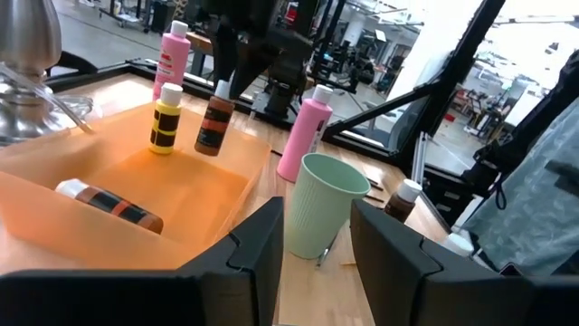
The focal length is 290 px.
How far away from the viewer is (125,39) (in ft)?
11.367

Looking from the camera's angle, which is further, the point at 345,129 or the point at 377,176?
the point at 345,129

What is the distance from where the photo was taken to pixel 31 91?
30.6 cm

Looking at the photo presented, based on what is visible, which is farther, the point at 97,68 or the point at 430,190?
the point at 430,190

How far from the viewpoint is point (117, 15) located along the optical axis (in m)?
3.982

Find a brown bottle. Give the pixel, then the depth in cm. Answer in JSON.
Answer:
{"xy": [109, 201], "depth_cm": 28.0}

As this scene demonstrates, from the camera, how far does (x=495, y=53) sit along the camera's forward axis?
3.841m

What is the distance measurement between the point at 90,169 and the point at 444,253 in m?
0.401

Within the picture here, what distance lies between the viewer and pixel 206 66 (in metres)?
1.756

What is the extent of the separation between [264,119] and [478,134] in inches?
167.46

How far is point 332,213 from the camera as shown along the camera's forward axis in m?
0.326

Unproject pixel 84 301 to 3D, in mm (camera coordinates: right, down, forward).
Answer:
(-25, 16, 35)

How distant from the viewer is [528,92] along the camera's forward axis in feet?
12.241

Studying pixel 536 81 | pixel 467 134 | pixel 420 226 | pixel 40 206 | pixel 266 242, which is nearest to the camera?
pixel 266 242

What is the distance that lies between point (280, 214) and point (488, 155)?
3.318ft

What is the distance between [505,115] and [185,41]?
4.599 m

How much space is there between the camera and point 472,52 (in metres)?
0.722

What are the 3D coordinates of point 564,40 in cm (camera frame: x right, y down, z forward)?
(319.0, -146.0, 339.0)
